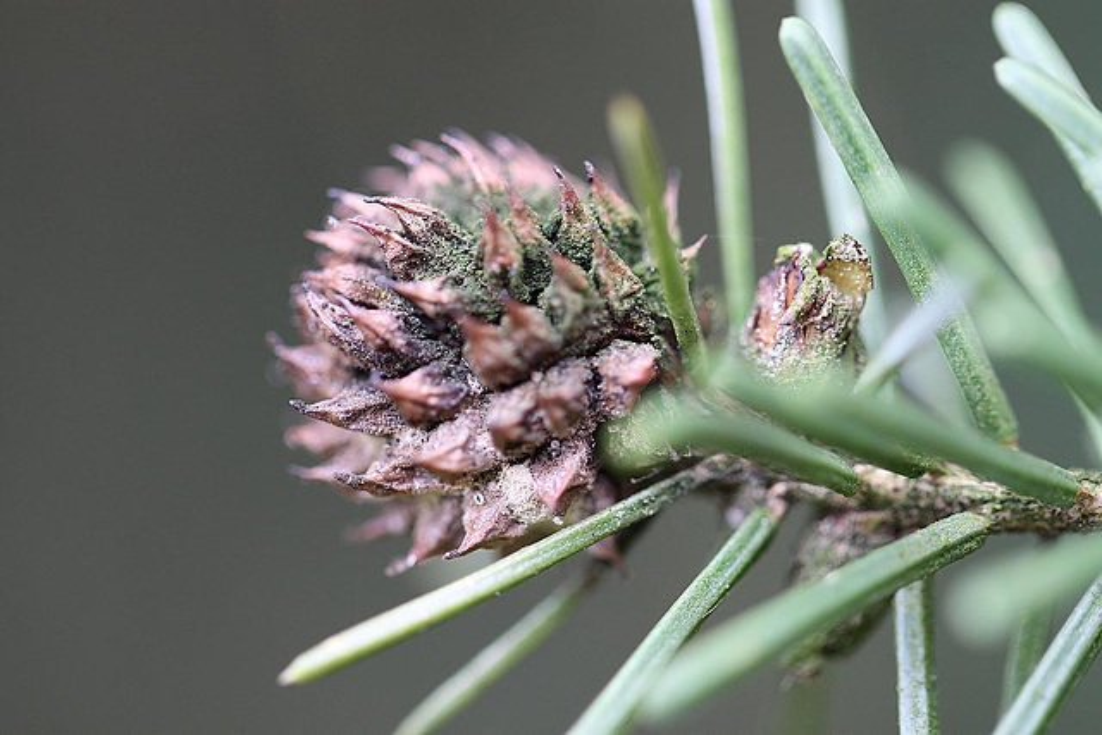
What's the pine cone's width?
Answer:
0.7 inches
How distant is the pointed cone scale near [355, 412] from the pine cone near [472, 346]?
Answer:
0.3 inches
